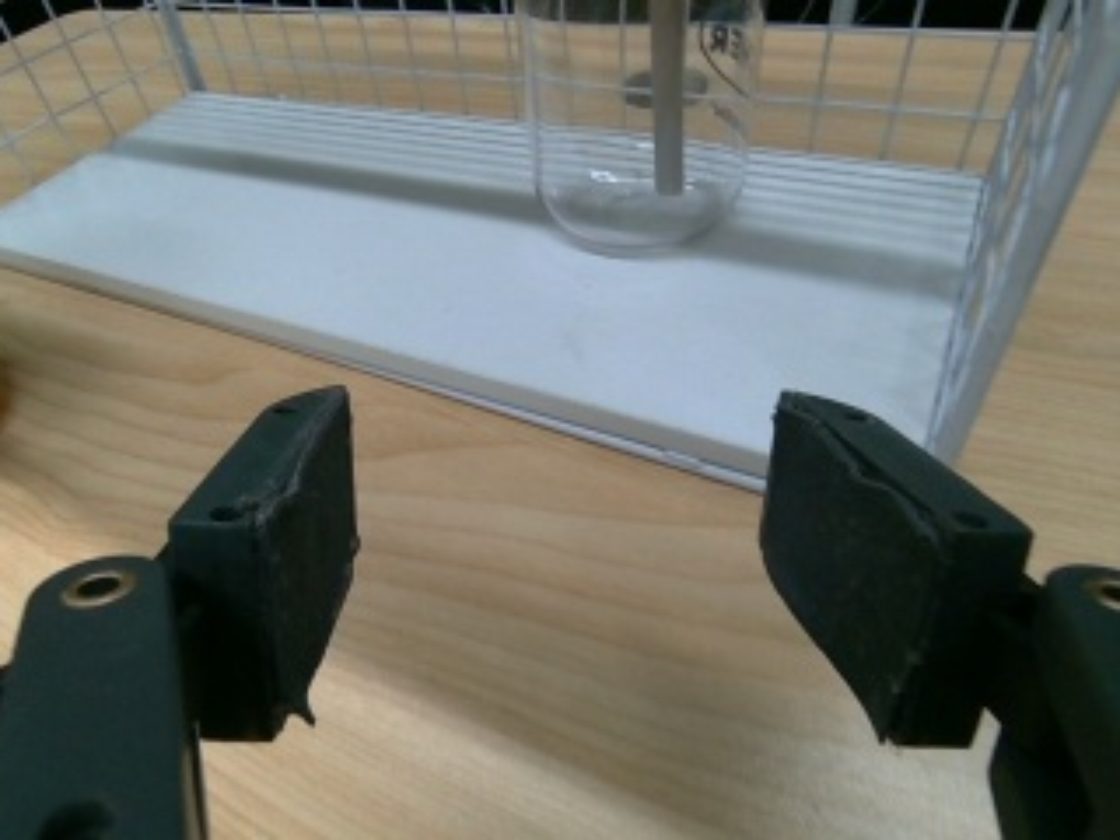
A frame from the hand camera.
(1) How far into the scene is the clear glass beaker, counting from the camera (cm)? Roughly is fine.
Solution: The camera is 21 centimetres from the clear glass beaker.
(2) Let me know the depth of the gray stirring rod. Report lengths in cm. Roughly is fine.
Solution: 20 centimetres or so.
